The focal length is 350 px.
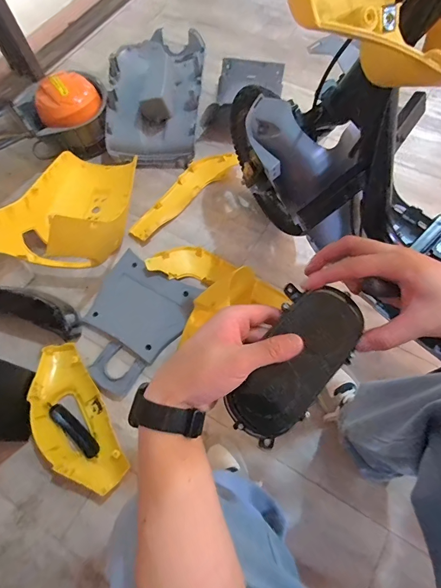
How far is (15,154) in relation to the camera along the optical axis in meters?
1.21

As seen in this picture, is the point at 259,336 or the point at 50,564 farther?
the point at 50,564

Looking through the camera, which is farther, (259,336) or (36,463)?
(36,463)

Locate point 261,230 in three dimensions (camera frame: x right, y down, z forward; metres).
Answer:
(0.127, -0.197, 1.079)

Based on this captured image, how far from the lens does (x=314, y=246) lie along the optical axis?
765 millimetres

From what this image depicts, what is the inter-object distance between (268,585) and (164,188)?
1068 mm

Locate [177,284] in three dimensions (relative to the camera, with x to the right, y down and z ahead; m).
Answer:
(-0.122, -0.027, 0.985)

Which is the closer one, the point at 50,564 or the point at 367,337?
the point at 367,337

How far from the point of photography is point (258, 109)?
0.56 m

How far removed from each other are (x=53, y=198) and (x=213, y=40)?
1.01 m

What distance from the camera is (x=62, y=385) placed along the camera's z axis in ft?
2.89

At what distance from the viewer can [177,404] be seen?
0.28 metres

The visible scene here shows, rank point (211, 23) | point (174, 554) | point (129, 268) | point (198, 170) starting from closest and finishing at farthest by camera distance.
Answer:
point (174, 554) < point (129, 268) < point (198, 170) < point (211, 23)

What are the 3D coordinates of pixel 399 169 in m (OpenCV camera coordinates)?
(0.583, -0.408, 1.137)

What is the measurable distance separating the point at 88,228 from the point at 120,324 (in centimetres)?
28.8

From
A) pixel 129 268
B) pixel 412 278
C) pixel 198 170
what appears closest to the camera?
pixel 412 278

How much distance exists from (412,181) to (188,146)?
736mm

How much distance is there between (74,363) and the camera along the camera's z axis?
89.3cm

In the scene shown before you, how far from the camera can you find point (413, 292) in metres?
0.30

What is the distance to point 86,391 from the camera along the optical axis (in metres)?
0.89

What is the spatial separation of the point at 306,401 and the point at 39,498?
79.3cm

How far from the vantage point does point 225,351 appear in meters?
0.29

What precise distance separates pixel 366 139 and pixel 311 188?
0.402 ft
